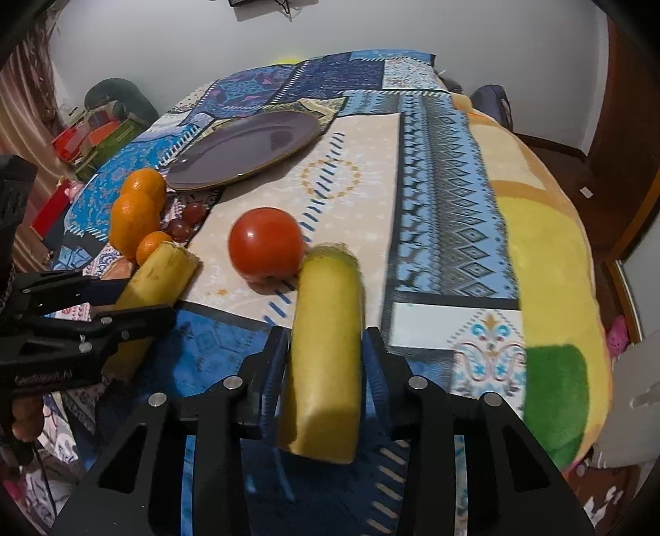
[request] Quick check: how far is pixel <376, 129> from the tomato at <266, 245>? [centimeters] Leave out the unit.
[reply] 21
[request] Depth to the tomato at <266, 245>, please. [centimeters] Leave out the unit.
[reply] 14
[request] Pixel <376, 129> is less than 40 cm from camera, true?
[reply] yes
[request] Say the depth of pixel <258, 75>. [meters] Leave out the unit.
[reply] 0.47
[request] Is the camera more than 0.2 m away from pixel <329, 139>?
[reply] yes
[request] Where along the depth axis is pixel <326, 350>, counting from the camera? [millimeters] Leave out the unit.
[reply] 101
